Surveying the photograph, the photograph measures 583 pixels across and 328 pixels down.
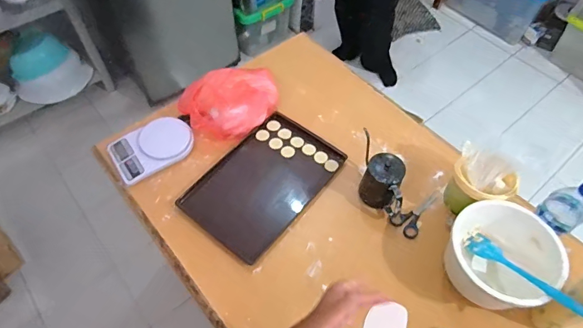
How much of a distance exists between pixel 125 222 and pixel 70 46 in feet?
3.109

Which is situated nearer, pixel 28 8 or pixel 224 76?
pixel 224 76

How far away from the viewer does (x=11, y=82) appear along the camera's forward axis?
1.904 metres

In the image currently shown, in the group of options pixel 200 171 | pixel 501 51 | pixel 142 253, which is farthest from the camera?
pixel 501 51

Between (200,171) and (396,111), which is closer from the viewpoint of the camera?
(200,171)

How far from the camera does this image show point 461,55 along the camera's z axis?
242.5cm

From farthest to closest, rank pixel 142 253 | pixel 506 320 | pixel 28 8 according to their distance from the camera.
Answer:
1. pixel 28 8
2. pixel 142 253
3. pixel 506 320

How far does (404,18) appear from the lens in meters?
2.565

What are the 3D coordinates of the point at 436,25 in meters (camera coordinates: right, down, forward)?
(0.941, -0.900, 2.564)

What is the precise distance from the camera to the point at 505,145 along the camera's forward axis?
80.98 inches

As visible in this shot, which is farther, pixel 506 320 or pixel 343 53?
pixel 343 53

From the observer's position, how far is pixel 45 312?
1525 millimetres

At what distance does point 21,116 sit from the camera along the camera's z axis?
77.77 inches

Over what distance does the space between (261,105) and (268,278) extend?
436mm

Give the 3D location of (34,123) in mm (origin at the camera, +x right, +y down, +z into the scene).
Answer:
(-1324, -207, 2013)

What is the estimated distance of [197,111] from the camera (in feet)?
3.281

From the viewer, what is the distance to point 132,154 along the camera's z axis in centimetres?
97.7

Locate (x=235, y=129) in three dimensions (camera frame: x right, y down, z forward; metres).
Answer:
(-0.144, -0.089, 1.001)

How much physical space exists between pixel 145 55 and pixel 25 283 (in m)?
1.200

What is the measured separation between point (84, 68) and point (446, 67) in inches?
79.95

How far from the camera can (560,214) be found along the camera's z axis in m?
0.806

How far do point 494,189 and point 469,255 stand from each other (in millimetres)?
153

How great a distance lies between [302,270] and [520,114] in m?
1.864
